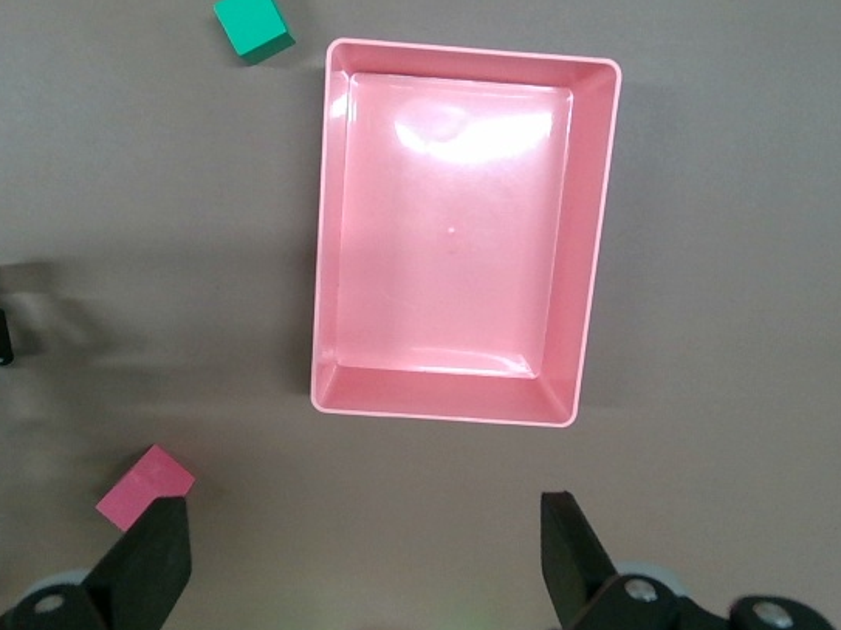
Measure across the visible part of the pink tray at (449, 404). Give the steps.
True span ≈ 32.5 cm
Edge pixels: (445, 419), (475, 50)
Span in pixels = √((475 - 445)² + (419 - 50)²) = 370 px
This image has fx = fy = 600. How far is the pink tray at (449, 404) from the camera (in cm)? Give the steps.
Distance from the camera = focal length × true span / span in pixels = 600 × 32.5 / 370 = 52.7 cm
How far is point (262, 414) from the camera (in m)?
0.648
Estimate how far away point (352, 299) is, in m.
0.624
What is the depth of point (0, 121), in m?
0.586
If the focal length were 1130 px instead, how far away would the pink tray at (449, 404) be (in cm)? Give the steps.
Distance from the camera = focal length × true span / span in pixels = 1130 × 32.5 / 370 = 99.3 cm
